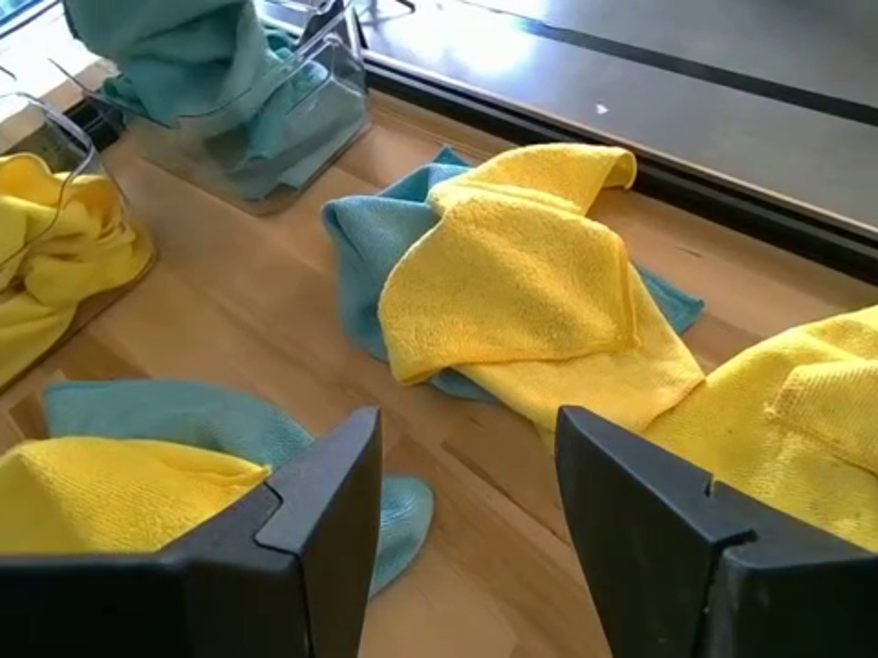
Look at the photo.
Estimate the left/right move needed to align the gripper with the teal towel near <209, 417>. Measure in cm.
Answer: 13.7 centimetres to the left
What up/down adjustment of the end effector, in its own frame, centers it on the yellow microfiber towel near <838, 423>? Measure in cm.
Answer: 8.5 centimetres down
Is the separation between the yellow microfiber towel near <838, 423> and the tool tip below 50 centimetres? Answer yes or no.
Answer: Yes
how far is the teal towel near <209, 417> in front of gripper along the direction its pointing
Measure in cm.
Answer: Approximately 21.4 centimetres
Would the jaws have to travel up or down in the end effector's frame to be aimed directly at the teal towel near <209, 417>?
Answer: Down
